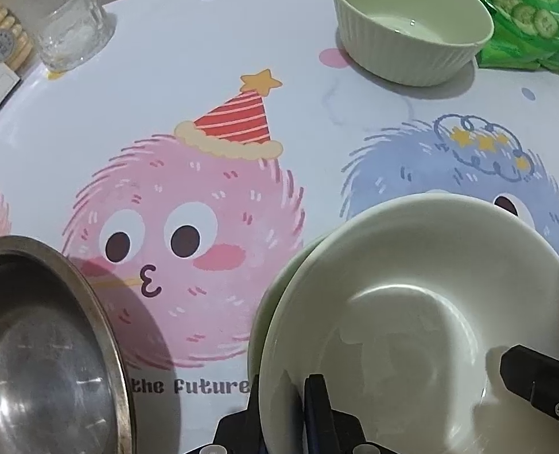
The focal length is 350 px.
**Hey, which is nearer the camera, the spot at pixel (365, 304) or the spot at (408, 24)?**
spot at pixel (365, 304)

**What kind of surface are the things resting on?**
A white surface with cartoon prints

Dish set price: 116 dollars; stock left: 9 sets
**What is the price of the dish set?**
116 dollars

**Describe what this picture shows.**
A black gripper is at the rim of a pale bowl, with a metal bowl, another pale bowl and a clear glass around it on a surface printed with fuzzy cartoon characters.

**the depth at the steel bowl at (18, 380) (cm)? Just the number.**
17.4

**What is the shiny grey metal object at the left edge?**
A metal bowl

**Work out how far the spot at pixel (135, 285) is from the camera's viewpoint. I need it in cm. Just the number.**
19.8

